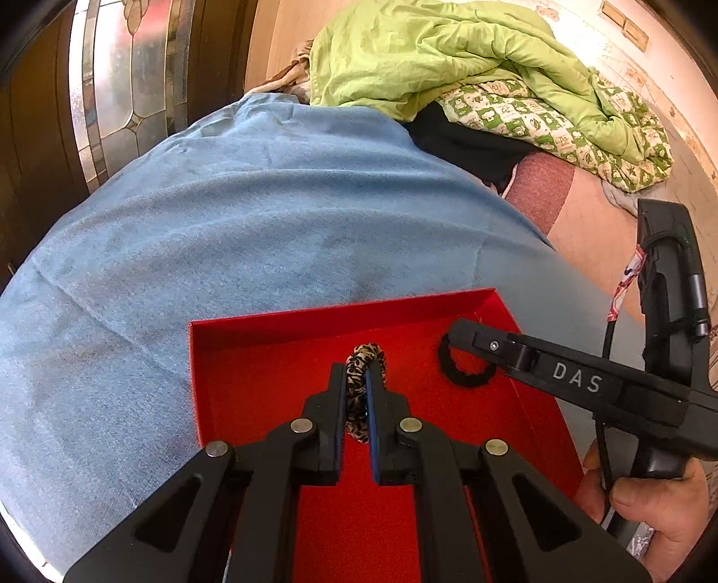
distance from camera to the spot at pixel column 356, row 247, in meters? Its depth is about 0.246 meters.
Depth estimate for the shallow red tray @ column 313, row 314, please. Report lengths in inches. It's roughly 6.4 inches from the lens.
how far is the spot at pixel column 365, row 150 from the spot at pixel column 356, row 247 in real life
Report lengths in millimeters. Around 185 millimeters.
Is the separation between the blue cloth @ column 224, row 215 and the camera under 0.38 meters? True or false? True
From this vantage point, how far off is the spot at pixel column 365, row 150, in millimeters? The camera is 340 millimeters from the spot at pixel column 365, row 150.
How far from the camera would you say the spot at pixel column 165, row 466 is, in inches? Looks like 4.2 inches.
